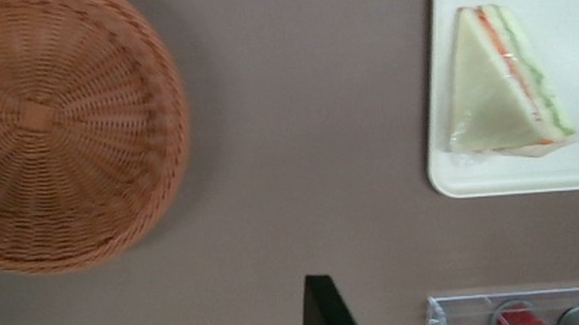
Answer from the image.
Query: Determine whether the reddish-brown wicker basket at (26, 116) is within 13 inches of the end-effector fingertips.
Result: no
